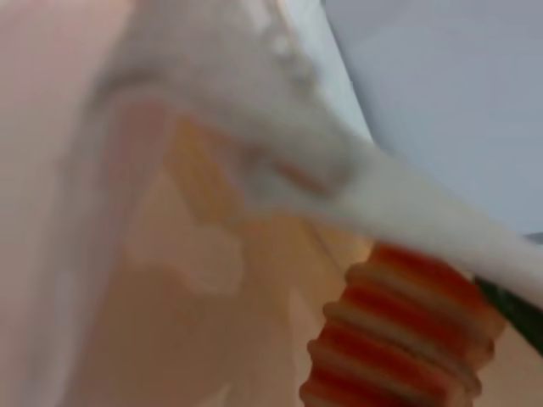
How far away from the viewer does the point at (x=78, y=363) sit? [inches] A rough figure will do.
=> It's 8 in away.
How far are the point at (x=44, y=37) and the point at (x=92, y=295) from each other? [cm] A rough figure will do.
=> ~11 cm
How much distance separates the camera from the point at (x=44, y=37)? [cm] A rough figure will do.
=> About 22 cm.
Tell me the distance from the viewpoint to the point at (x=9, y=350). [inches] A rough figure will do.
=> Looks like 7 in.
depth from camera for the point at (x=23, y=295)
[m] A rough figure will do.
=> Roughly 0.19 m from the viewpoint.
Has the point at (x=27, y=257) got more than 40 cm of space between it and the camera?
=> No.
